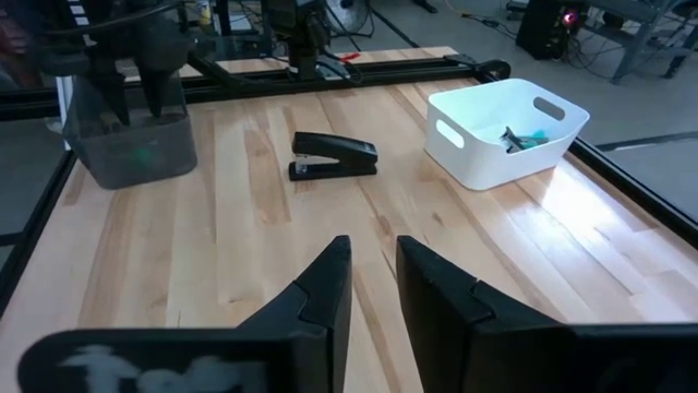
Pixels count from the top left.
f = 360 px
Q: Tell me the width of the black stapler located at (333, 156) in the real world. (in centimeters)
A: Best guess: 5.6 cm.
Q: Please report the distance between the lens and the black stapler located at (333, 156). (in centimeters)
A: Depth: 47.3 cm.
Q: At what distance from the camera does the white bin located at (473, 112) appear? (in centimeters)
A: Around 56.2 cm.
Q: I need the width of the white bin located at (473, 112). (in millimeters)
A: I'd say 224 mm.
